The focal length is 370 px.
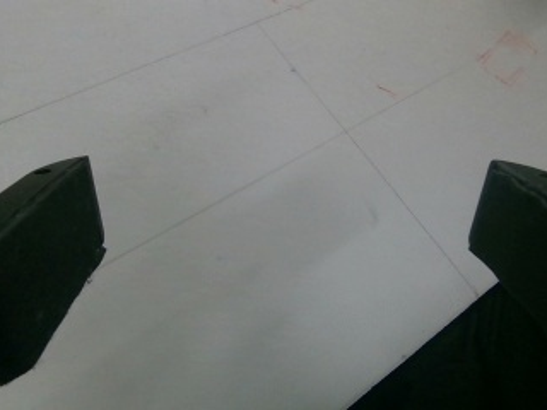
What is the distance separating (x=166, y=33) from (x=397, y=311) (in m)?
0.20

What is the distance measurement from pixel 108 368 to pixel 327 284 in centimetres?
9.8

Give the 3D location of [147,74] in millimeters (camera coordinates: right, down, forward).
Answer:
(-69, -72, 201)

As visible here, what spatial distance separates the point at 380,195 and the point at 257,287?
0.08 m

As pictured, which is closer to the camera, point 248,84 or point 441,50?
point 248,84

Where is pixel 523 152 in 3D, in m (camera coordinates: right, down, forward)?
(0.146, -0.030, 0.219)

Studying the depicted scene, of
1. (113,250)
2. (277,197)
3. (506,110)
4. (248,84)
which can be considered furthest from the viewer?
(506,110)

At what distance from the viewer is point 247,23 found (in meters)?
0.23

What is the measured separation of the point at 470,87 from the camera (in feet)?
0.76

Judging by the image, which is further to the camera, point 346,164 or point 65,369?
point 346,164

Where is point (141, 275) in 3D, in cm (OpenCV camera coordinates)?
(-5.8, 3.1, 16.0)

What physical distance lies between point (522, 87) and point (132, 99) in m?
0.24

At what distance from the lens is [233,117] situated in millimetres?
199

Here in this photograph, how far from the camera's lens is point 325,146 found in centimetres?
20.1

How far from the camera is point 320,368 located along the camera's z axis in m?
0.16

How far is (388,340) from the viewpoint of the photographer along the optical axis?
166 mm

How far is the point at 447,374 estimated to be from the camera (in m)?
0.16

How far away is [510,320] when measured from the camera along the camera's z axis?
17.8 cm

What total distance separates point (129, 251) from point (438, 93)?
198mm

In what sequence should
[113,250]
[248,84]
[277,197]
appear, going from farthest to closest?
[248,84] → [277,197] → [113,250]

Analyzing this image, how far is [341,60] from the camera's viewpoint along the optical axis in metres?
0.23

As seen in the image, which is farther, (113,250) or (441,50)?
(441,50)

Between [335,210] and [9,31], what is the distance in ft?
0.67
